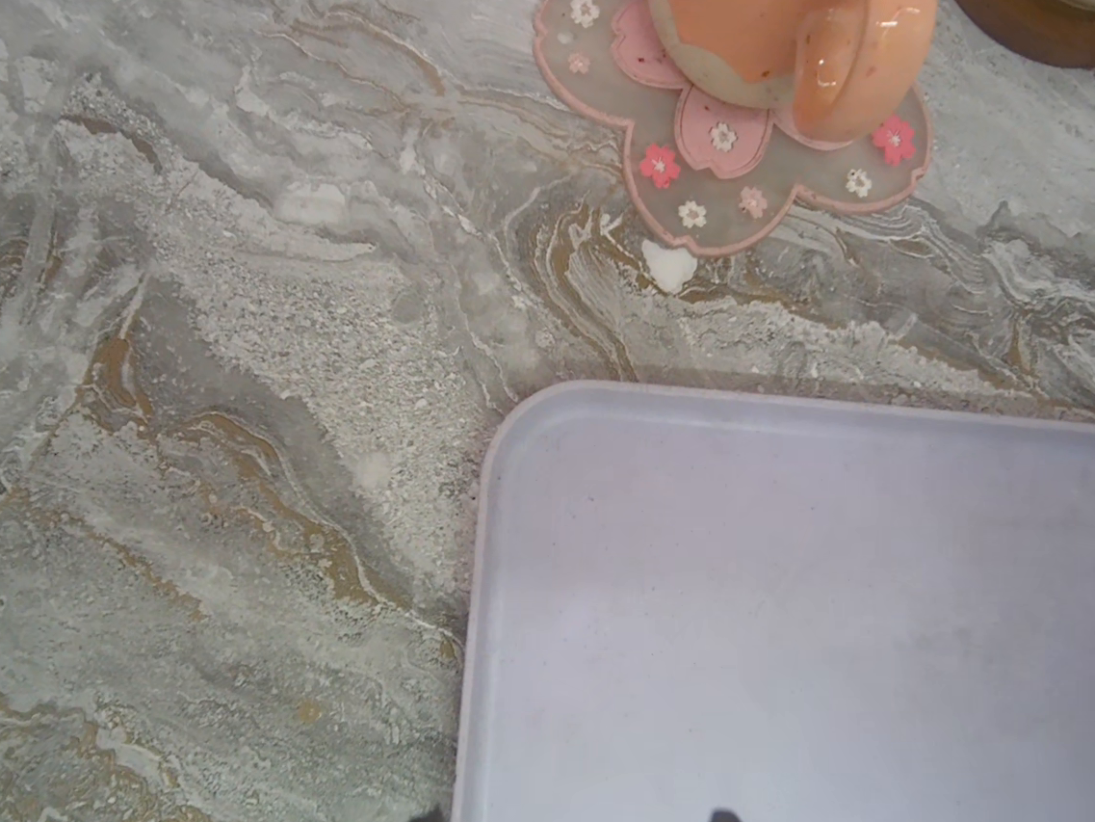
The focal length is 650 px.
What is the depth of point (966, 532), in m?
0.228
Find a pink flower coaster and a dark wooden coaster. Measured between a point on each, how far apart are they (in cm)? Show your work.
Pink flower coaster: pixel (720, 164), depth ≈ 24.2 cm
Dark wooden coaster: pixel (1041, 27), depth ≈ 24.9 cm
Difference across the image ≈ 13.6 cm
Depth difference = 24.9 - 24.2 = 0.7 cm
Distance = √(difference across the image² + depth difference²) = √(13.6² + 0.7²) = 13.6 cm
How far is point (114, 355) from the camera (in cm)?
22.0
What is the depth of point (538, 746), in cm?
20.9
